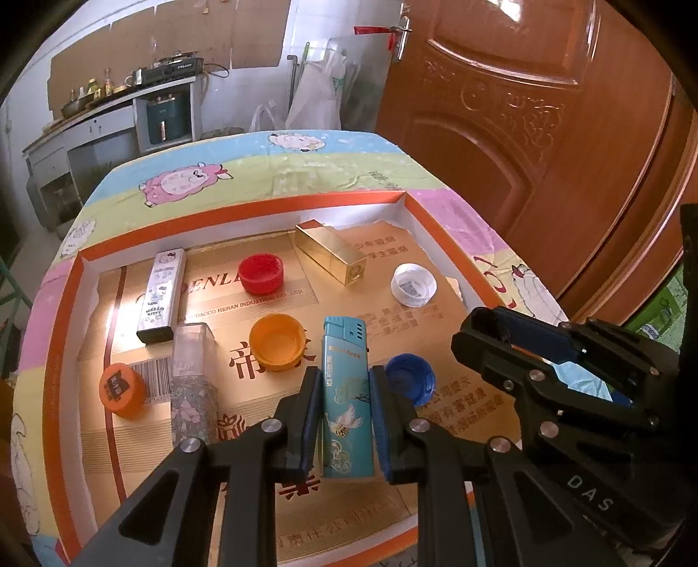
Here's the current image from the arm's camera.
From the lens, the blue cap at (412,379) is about 14 centimeters away.
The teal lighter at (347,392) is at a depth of 11 centimeters.
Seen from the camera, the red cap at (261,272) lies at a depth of 17 centimeters.
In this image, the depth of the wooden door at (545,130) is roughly 33 centimeters.
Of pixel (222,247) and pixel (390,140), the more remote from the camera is pixel (390,140).
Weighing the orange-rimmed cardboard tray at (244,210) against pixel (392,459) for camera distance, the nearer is pixel (392,459).
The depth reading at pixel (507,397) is 15 centimeters.
